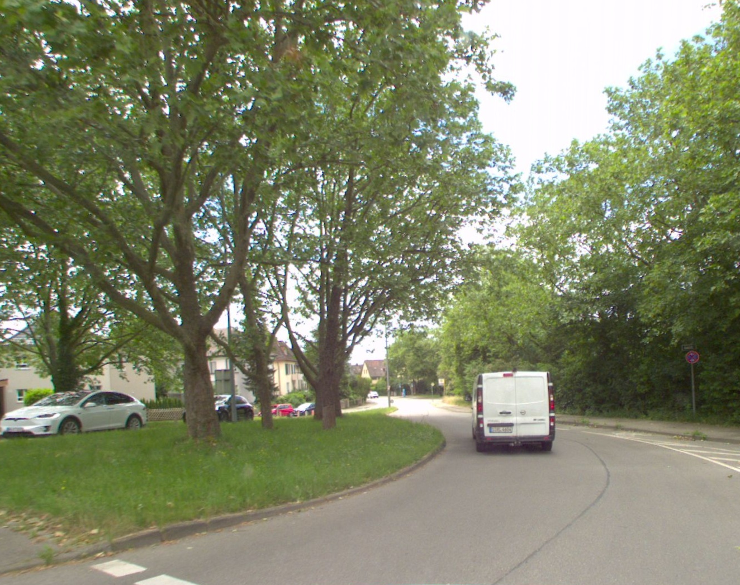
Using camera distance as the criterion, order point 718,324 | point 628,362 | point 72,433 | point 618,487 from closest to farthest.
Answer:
point 618,487 → point 72,433 → point 718,324 → point 628,362

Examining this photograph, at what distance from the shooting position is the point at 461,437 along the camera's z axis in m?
16.3

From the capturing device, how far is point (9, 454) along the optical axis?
10.3 m

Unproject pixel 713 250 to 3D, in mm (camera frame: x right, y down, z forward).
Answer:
(9870, -1193, 15118)

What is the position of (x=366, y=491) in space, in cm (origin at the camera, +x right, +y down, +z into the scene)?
(-5, 296, 784)

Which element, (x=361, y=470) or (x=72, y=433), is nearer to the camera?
(x=361, y=470)

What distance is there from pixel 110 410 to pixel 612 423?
57.3 ft

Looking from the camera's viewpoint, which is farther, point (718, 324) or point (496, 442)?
point (718, 324)

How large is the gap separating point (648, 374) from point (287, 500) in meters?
18.4

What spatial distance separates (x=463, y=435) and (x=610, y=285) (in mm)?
8947

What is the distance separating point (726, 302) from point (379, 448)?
1180 centimetres

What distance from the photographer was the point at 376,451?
1096 centimetres

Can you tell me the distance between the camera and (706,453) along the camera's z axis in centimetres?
1094

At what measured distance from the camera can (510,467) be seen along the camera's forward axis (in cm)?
974

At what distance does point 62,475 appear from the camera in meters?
7.87

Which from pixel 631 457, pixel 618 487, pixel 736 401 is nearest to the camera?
pixel 618 487

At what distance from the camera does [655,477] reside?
322 inches

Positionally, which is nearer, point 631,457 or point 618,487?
point 618,487

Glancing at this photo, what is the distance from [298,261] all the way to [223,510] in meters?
8.96

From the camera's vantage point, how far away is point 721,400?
16.9m

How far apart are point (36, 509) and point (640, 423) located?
18100mm

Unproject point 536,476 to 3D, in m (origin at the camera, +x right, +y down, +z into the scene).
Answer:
(2.83, 3.06, 8.62)

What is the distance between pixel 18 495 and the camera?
6385mm
